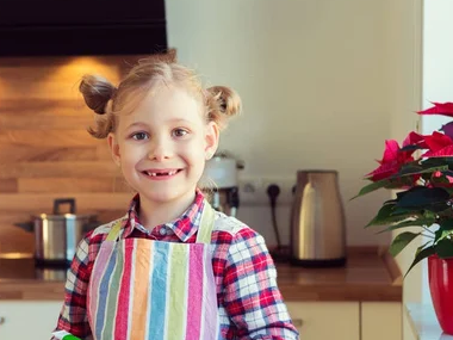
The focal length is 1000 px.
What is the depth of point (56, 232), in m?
2.805
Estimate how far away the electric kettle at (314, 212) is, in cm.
269.7
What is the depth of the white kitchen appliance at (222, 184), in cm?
281.2
